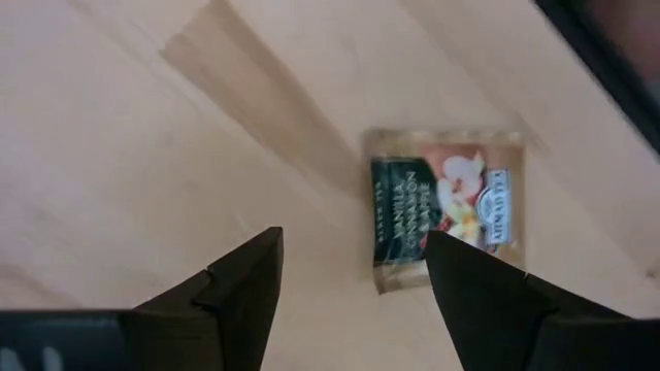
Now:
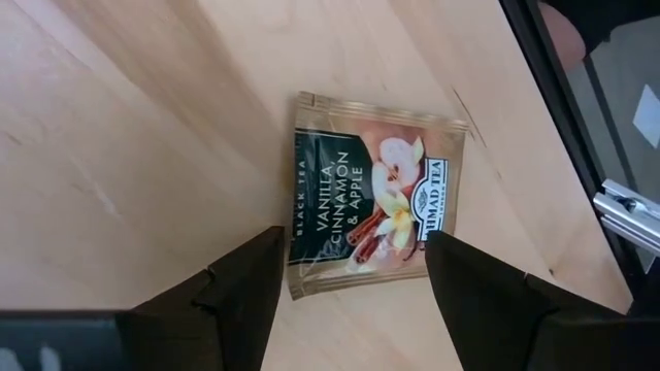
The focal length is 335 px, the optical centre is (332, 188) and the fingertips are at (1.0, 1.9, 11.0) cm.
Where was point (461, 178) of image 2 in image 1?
[525, 185]
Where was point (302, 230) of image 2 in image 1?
[383, 237]
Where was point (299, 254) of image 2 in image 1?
[382, 256]
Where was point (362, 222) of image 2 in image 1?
[433, 228]
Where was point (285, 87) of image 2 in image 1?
[359, 124]
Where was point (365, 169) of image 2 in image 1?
[431, 184]
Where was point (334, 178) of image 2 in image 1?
[406, 194]
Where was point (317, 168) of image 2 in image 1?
[390, 187]
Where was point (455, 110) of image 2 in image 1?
[512, 125]
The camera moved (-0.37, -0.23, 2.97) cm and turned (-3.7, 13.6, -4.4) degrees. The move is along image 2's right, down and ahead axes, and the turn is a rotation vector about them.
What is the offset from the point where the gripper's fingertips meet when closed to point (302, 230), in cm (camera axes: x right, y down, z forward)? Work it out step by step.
Match in image 1: (383, 237)
Lens distortion: small
Without the rotation = (383, 237) rotated by (3.7, -13.6, 4.4) degrees = (300, 215)
Parallax in y = 215 - 230 = -15 px
Pixels from centre = 215 - 188 = 27 px
Depth = (focal length * move down - pixels from centre * move ahead) / parallax = (335 * (-0.23) - 27 * 2.97) / (-15) = (-77.05 - 80.19) / (-15) = -157.24 / (-15) = 10.5 cm
Right of the camera = (x - centre x) * depth / focal length = (302 - 332) * 10.5 / 335 = -0.9 cm
Down from the camera = (y - centre y) * depth / focal length = (230 - 188) * 10.5 / 335 = 1.3 cm
Offset = (right, down, depth) - fingertips = (-0.9, 1.3, 10.5) - (1.0, 1.9, 11.0) = (-1.9, -0.6, -0.5) cm
Between the fingers? yes
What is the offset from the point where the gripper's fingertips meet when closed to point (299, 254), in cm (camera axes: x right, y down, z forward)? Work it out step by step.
Match in image 1: (382, 256)
Lens distortion: small
Without the rotation = (382, 256) rotated by (3.7, -13.6, 4.4) degrees = (298, 234)
Parallax in y = 234 - 254 = -20 px
Pixels from centre = 234 - 188 = 46 px
Depth = (focal length * move down - pixels from centre * move ahead) / parallax = (335 * (-0.23) - 46 * 2.97) / (-20) = (-77.05 - 136.62) / (-20) = -213.67 / (-20) = 10.7 cm
Right of the camera = (x - centre x) * depth / focal length = (299 - 332) * 10.7 / 335 = -1.1 cm
Down from the camera = (y - centre y) * depth / focal length = (254 - 188) * 10.7 / 335 = 2.1 cm
Offset = (right, down, depth) - fingertips = (-1.1, 2.1, 10.7) - (1.0, 1.9, 11.0) = (-2.1, 0.2, -0.3) cm
Between the fingers? maybe
